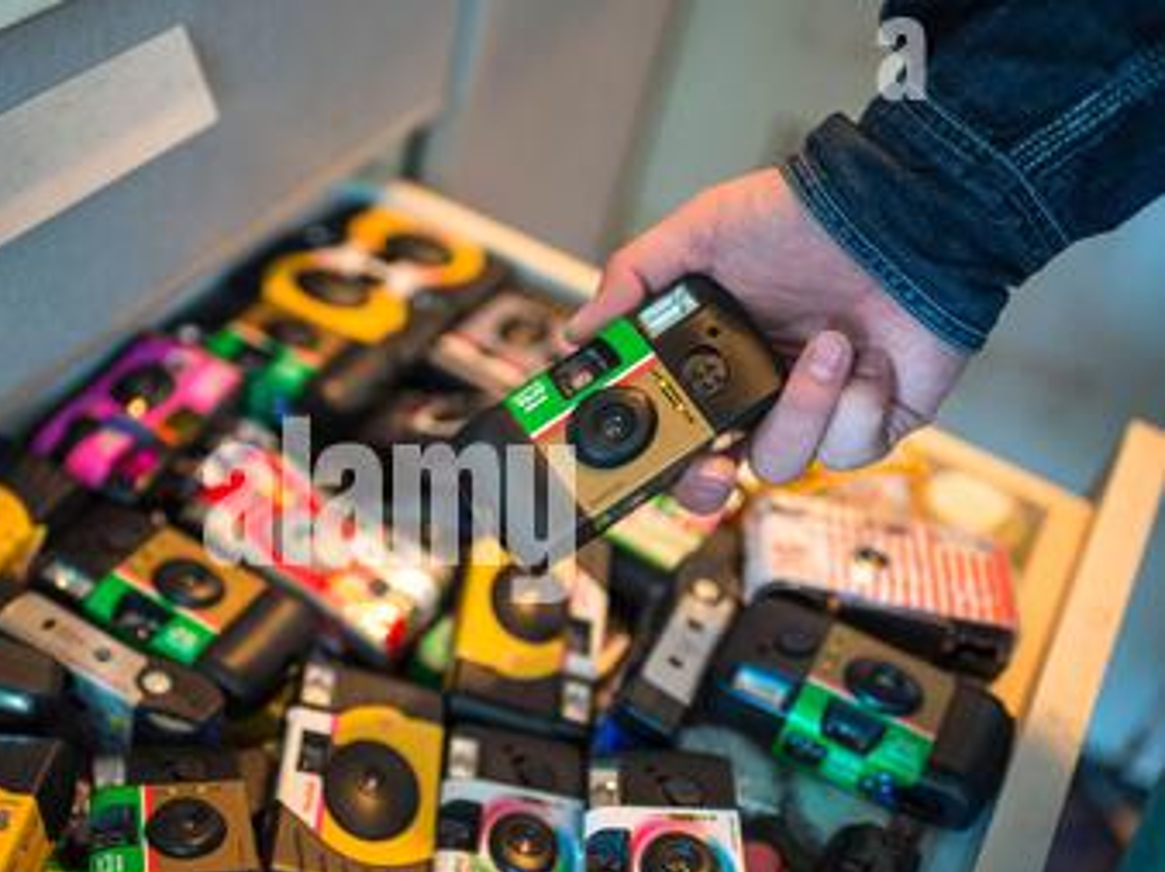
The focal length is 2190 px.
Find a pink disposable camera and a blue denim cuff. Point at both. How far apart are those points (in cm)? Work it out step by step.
Pink disposable camera: pixel (139, 415), depth ~ 88.0 cm
Blue denim cuff: pixel (928, 215), depth ~ 75.4 cm
Offset across the image ~ 29.3 cm
Depth offset = 88.0 - 75.4 = 12.6 cm
Distance = sqrt(offset across the image**2 + depth offset**2) = sqrt(29.3**2 + 12.6**2) = 31.9 cm
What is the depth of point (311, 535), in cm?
85.5
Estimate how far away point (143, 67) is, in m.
0.784
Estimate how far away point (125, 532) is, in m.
0.833
